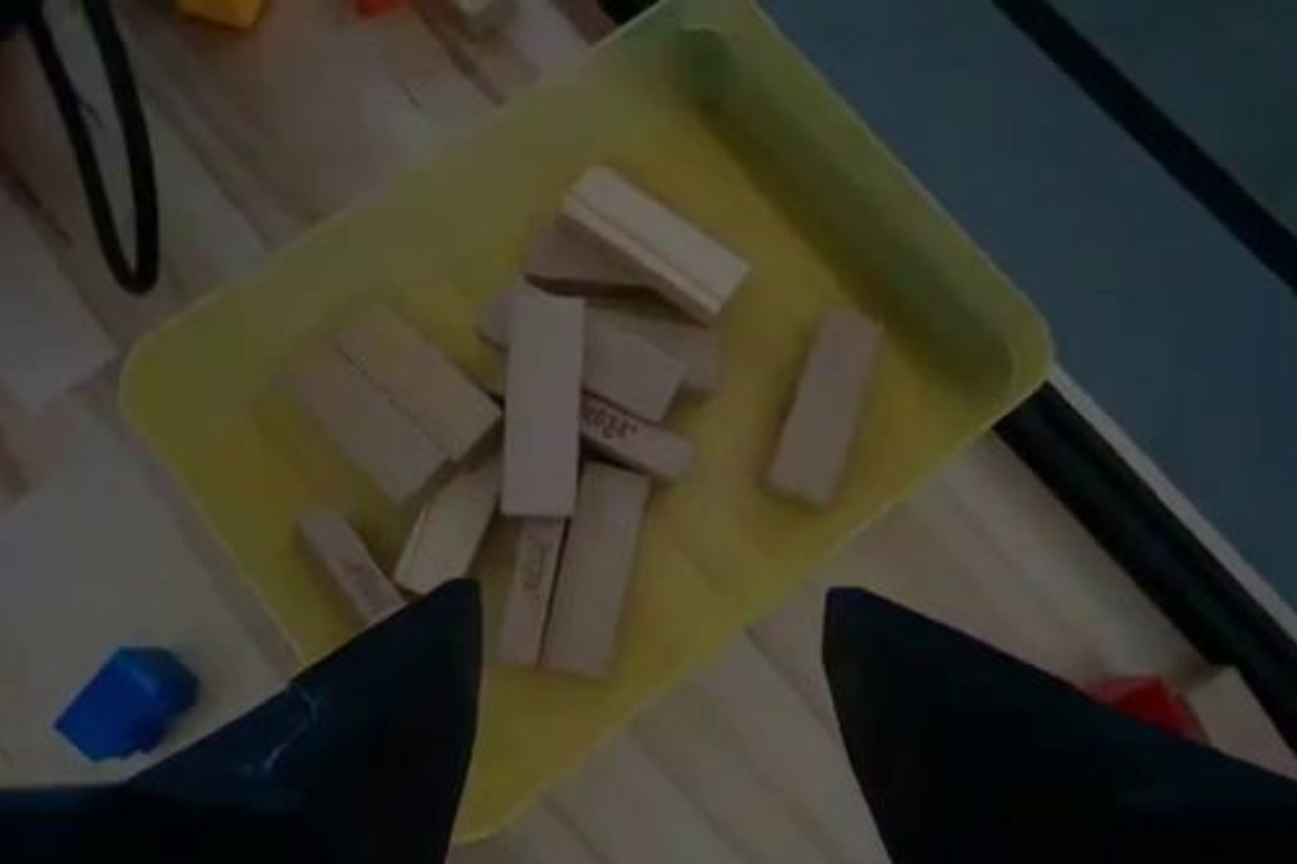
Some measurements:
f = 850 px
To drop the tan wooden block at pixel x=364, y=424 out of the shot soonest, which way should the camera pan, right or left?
Right.
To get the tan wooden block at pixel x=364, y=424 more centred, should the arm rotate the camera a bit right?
No.
